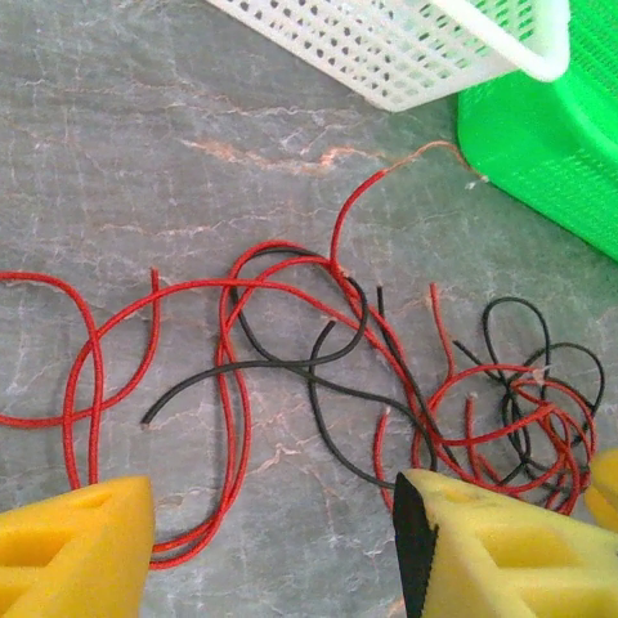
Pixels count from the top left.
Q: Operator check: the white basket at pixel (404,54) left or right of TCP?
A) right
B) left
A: A
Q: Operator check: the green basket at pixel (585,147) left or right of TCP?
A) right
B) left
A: A
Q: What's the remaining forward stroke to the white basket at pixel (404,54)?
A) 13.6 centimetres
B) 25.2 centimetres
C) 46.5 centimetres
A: B
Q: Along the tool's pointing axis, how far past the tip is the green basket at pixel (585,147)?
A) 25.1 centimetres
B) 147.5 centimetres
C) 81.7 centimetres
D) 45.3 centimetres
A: A
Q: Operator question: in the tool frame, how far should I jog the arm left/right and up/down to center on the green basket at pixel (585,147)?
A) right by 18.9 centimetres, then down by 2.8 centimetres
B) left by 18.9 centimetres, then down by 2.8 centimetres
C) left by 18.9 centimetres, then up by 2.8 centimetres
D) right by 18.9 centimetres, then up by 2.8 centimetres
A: D
